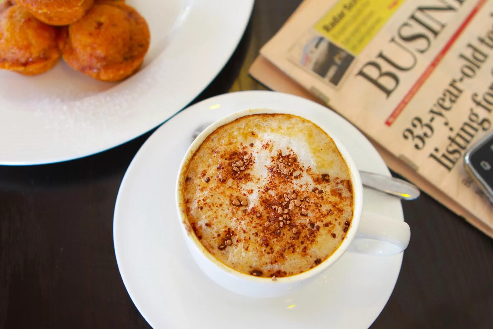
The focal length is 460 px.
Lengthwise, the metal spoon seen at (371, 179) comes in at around 13.6 cm.
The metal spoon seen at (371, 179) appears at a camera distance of 26.6 cm.
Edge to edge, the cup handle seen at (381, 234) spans 1.9 cm.
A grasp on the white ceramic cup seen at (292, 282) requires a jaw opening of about 8.5 cm.
